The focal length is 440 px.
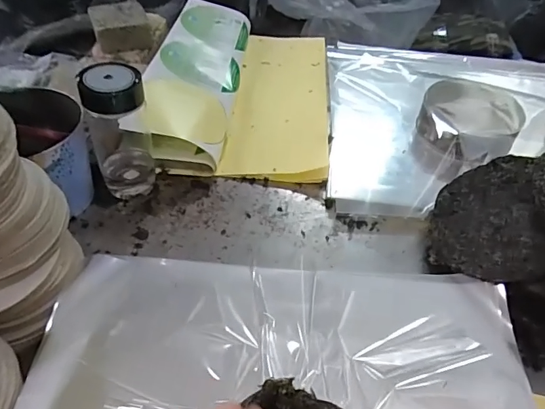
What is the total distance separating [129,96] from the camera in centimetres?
57.0

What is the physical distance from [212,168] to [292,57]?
0.406 metres

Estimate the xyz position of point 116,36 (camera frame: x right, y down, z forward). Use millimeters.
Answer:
(-291, -315, 853)

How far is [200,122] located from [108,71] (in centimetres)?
20.9

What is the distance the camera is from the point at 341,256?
0.615m

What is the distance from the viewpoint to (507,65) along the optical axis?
978 mm

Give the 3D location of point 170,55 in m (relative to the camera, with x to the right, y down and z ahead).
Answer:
(-0.187, -0.275, 0.835)

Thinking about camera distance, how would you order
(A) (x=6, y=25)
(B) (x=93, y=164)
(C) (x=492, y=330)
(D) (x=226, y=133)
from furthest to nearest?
(A) (x=6, y=25) > (D) (x=226, y=133) > (B) (x=93, y=164) > (C) (x=492, y=330)

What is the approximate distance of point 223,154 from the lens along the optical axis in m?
0.740

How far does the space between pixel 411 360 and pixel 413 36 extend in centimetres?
126.0

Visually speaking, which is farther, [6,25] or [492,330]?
[6,25]

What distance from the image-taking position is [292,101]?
86.3cm

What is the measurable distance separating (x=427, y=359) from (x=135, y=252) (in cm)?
39.8

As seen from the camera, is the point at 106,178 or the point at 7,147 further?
the point at 106,178

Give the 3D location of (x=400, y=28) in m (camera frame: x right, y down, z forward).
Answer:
(0.431, -0.591, 1.477)

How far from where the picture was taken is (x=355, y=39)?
60.86 inches

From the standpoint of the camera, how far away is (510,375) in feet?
1.356

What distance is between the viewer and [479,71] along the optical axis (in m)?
0.930

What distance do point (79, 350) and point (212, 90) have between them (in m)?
0.500

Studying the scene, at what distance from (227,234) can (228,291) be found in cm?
14.5

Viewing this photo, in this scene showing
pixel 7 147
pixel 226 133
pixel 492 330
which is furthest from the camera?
pixel 226 133

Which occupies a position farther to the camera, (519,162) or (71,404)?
(519,162)

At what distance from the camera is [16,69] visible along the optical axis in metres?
0.782
